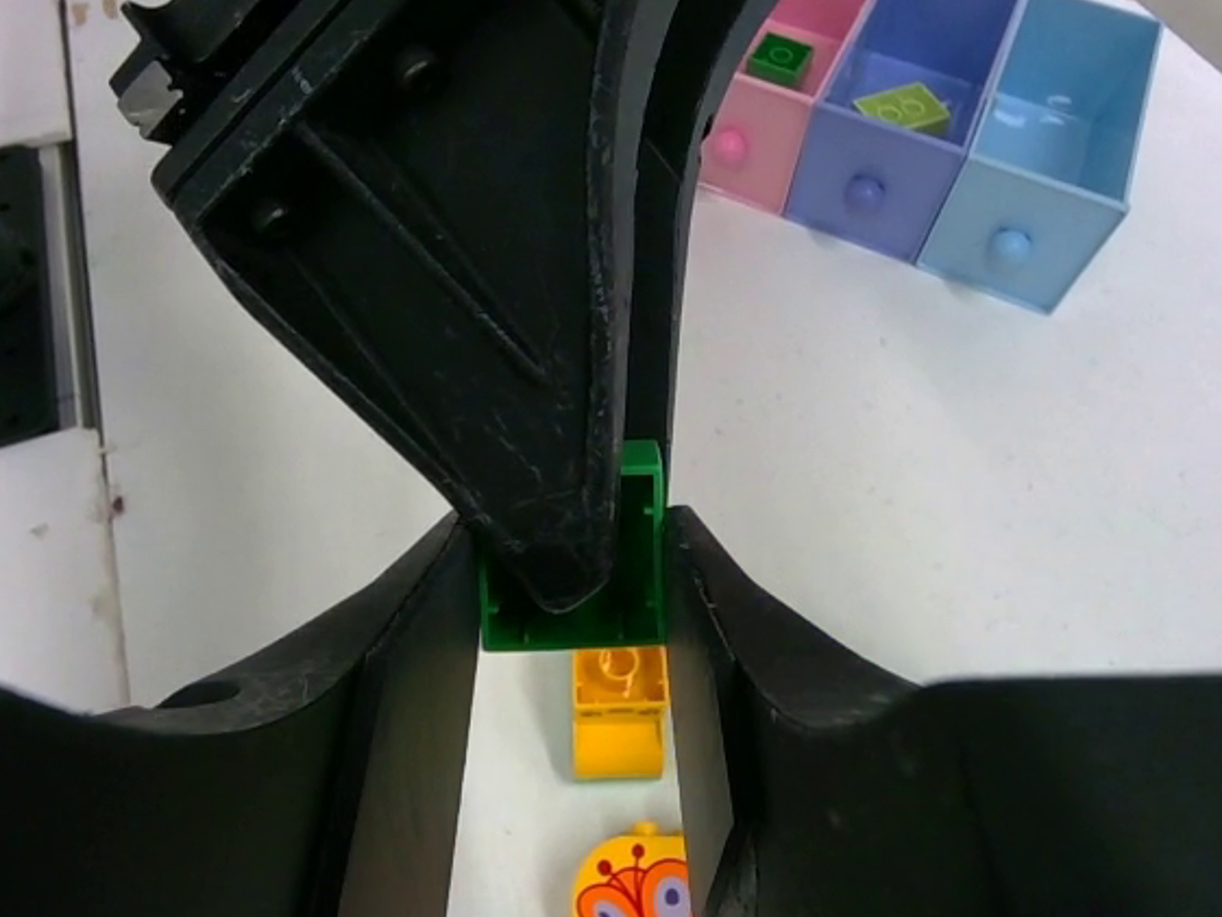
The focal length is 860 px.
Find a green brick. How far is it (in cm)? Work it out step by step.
Location: (913, 107)
Edges: (875, 94), (950, 117)
Apparent size = sqrt((950 - 875)**2 + (117 - 94)**2) = 78 px
Real size ~ 4.4 cm
Distance = focal length * real size / apparent size = 860 * 4.4 / 78 = 48.5 cm
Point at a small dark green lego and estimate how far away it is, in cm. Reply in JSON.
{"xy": [624, 617], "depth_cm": 14.7}
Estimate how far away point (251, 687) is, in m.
0.076
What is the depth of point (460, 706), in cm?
12.0
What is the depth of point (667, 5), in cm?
11.6
